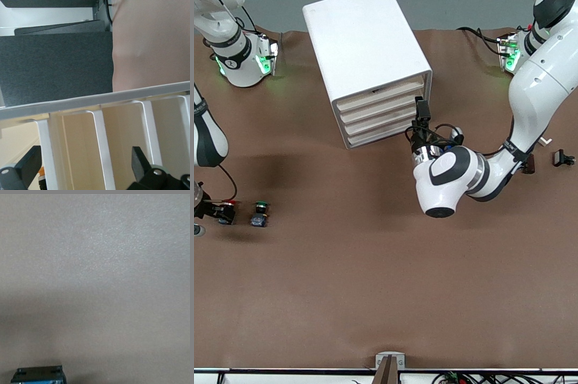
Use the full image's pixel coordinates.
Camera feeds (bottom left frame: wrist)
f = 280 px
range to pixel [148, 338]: 0.200 m
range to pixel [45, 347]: 0.191 m
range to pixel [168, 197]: 0.197 m
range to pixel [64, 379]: 0.184 m
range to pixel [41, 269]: 0.188 m
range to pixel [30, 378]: 0.172 m
